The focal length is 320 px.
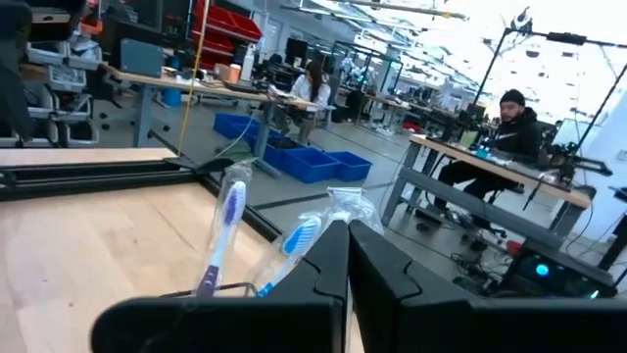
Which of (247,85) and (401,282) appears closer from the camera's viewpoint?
(401,282)

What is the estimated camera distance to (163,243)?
431 millimetres

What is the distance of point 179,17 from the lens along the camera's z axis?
4145 mm

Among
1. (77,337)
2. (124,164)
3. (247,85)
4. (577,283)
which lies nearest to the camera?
(77,337)

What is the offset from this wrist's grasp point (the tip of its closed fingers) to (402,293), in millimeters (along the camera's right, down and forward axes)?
(6, 3, -50)

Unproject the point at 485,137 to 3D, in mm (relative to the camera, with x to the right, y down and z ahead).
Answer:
(1449, -341, 2665)

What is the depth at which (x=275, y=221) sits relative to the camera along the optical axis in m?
2.299

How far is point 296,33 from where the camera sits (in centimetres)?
517.9

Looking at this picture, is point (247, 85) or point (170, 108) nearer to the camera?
point (247, 85)

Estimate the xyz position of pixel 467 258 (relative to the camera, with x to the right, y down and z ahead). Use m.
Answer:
(1.292, 0.679, 2.649)

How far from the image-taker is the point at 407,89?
522.4cm

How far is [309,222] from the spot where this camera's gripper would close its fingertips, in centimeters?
8.8

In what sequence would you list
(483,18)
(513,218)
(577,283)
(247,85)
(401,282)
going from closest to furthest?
(401,282) < (577,283) < (513,218) < (247,85) < (483,18)

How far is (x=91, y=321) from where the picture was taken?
29.8cm

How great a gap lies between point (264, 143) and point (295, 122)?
24.79 inches

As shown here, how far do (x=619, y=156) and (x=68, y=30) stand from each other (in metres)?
5.555

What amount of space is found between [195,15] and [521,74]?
4233 mm

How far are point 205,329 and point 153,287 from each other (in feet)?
1.243

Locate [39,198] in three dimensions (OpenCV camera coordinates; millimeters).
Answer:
(-390, 29, 442)

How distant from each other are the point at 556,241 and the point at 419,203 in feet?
3.499

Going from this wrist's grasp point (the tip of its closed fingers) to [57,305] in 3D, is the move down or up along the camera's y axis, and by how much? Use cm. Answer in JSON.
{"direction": "down", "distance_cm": 10.5}

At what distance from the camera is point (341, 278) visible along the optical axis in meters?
0.065

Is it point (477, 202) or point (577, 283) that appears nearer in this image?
point (577, 283)

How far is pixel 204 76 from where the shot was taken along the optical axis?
2.509 m

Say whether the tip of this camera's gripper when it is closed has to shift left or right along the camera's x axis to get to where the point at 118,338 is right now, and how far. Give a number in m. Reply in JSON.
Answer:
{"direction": "left", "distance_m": 0.033}

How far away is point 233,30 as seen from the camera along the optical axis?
174.21 inches

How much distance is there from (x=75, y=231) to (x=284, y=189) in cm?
246.5
